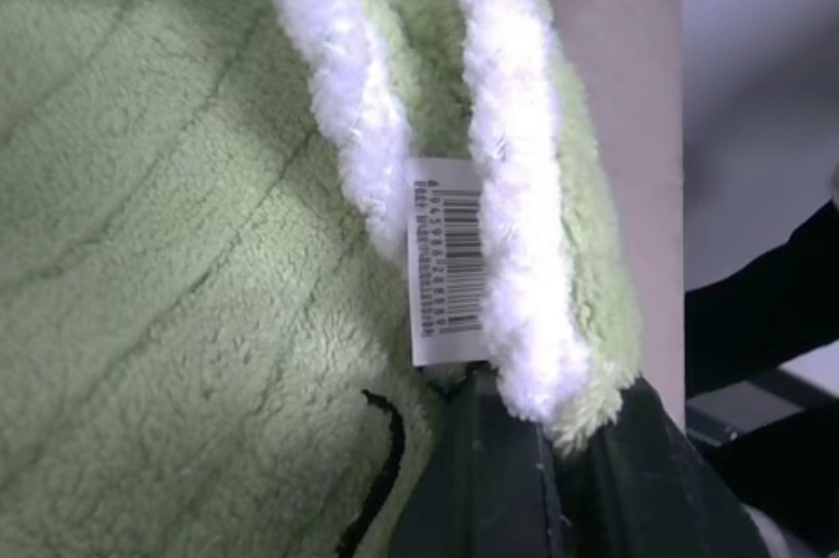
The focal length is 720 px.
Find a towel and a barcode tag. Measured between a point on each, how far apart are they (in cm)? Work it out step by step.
Towel: at (176, 84), depth ≈ 9.5 cm
Barcode tag: at (446, 263), depth ≈ 8.5 cm
Offset in the image plane ≈ 4.4 cm
Depth offset = 9.5 − 8.5 = 1.0 cm
Distance = √(offset in the image plane² + depth offset²) = √(4.4² + 1.0²) = 4.5 cm
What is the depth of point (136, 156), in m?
0.091
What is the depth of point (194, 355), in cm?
8.3
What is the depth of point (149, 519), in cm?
7.5
